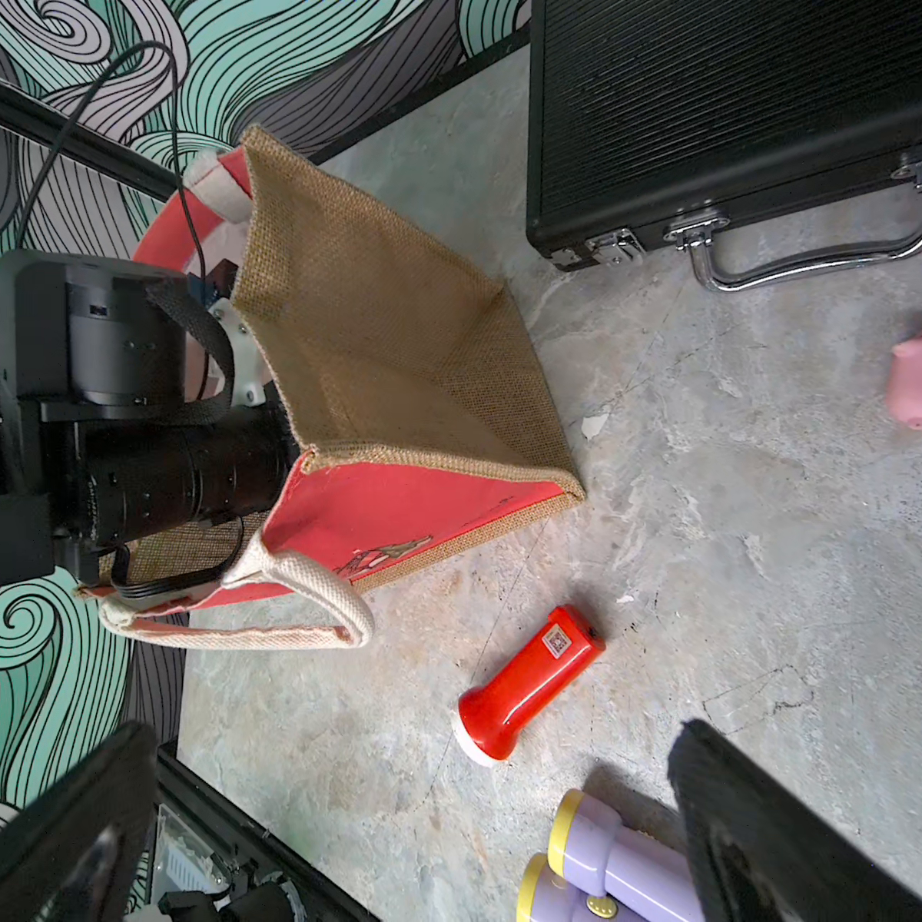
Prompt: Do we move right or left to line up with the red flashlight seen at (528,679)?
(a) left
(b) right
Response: b

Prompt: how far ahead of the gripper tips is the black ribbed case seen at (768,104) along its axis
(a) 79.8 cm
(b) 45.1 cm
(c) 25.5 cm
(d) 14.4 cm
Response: c

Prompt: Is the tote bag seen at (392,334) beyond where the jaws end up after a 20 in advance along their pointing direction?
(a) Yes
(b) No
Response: b

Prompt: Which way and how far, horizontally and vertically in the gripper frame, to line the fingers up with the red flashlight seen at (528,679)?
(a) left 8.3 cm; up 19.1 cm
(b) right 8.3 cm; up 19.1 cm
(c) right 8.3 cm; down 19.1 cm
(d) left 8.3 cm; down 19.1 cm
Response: c

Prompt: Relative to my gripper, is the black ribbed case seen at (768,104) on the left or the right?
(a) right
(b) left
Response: a

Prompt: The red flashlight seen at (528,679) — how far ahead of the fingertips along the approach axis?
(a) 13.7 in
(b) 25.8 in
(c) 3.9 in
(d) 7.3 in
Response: d

